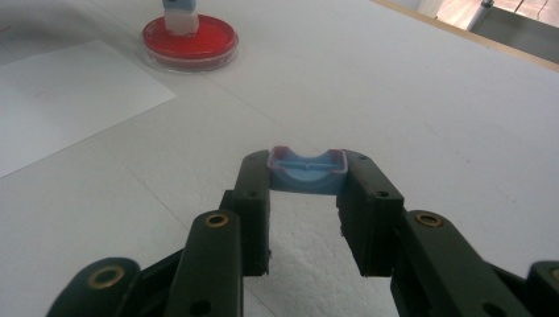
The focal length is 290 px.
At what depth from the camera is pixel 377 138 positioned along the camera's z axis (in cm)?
20.1

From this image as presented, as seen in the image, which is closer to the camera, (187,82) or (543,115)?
(187,82)

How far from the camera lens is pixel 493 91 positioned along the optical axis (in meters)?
0.268

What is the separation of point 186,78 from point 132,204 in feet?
0.374

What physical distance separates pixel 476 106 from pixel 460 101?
0.013m

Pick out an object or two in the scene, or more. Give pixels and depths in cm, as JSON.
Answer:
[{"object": "blue cap", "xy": [306, 171], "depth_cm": 8.3}]

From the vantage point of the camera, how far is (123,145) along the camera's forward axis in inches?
6.61

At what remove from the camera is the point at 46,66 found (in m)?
0.208

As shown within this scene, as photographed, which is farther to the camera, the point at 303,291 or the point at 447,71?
the point at 447,71

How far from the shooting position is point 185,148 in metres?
0.172

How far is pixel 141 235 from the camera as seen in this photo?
13.3 centimetres

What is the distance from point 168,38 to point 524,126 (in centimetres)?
30.2

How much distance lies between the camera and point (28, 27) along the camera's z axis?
0.241m

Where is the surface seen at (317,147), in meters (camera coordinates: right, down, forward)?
(0.025, -0.007, 0.187)

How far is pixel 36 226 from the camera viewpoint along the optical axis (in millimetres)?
130

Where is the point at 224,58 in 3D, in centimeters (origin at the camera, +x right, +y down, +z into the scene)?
(-4.5, -8.2, 23.6)

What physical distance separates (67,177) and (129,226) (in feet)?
0.155

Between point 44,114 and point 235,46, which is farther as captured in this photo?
point 235,46
